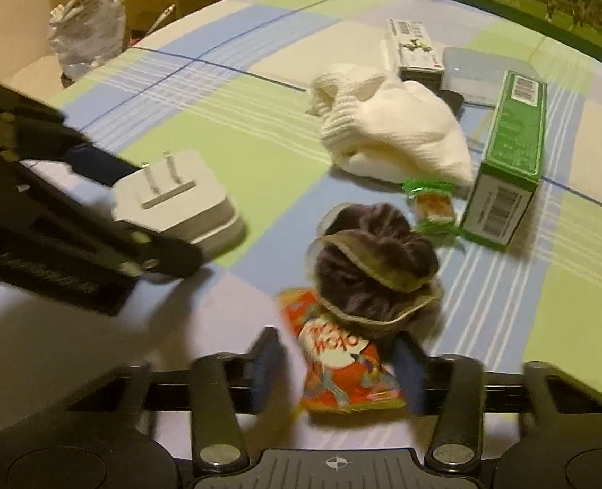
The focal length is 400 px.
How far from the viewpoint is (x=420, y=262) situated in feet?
0.47

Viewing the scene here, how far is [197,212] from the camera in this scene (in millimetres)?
184

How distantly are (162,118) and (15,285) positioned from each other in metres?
0.23

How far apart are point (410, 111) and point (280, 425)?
0.18m

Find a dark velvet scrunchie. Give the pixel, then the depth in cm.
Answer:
(374, 264), 14.2 cm

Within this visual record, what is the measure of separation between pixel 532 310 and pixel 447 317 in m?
0.05

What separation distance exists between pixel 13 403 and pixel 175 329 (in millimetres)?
101

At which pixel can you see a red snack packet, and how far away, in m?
(342,371), 0.140 m

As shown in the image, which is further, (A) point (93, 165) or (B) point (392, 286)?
(A) point (93, 165)

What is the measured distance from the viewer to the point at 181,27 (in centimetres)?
44.7

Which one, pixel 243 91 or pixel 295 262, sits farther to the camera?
pixel 243 91

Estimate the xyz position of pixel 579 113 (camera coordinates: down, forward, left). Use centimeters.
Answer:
(-12.3, 28.7, -25.5)

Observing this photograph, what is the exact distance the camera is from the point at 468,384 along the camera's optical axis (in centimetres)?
8.0

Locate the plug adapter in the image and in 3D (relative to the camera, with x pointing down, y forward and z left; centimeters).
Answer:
(177, 201), at (-2.1, 19.0, 6.1)

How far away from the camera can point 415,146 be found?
207mm

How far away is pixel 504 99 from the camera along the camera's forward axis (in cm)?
19.6

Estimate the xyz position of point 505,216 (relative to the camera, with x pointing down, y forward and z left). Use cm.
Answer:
(-1.4, 17.8, -10.1)

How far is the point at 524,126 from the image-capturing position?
179 mm

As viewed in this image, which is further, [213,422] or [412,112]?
[412,112]

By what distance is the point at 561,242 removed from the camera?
0.20 meters
